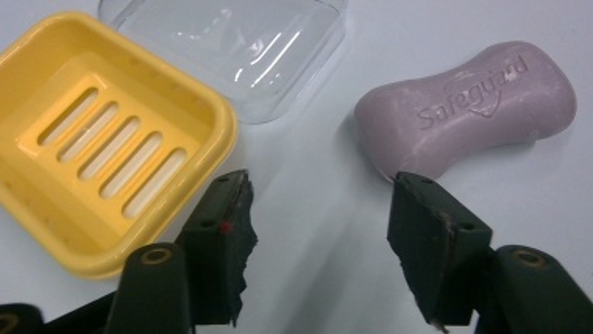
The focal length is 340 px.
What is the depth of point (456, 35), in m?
0.191
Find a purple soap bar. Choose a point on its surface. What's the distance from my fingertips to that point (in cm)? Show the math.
Where the fingertips would meet: pixel (321, 206), depth ≈ 11.2 cm
Purple soap bar: pixel (498, 102), depth ≈ 13.8 cm
Forward = object depth - fingertip depth = 13.8 - 11.2 = 2.6 cm
Right of the fingertips ≈ 7.6 cm
Down from the fingertips ≈ -4.1 cm
Total distance = sqrt(forward^2 + right^2 + down^2) = sqrt(2.6^2 + 7.6^2 + (-4.1)^2) = 9.0 cm
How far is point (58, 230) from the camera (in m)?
0.140
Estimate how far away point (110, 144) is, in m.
0.177
